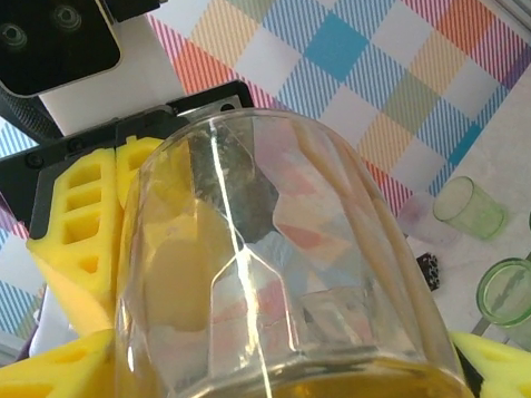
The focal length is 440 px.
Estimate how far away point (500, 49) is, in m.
0.814
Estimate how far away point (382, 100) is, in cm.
79.5
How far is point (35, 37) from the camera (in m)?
0.138
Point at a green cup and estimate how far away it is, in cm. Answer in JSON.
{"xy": [470, 205], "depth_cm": 59.2}
